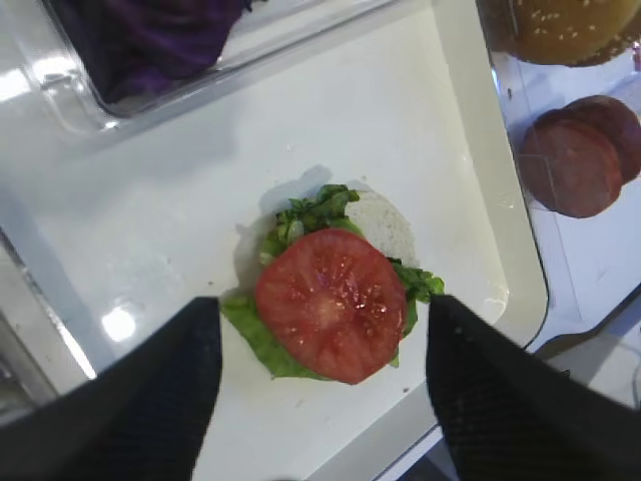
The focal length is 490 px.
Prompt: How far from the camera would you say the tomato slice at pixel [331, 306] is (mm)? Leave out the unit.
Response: 230

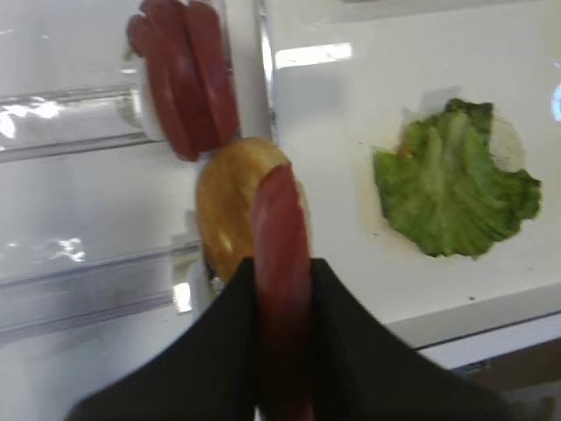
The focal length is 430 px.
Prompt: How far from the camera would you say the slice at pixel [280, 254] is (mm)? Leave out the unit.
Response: 97

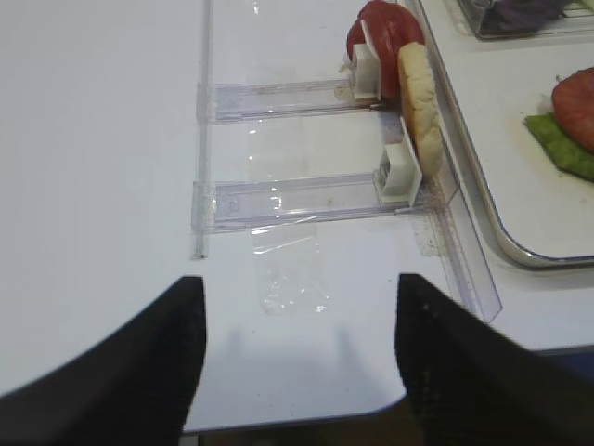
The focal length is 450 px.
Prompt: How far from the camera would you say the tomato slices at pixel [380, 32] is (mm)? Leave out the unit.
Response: 333

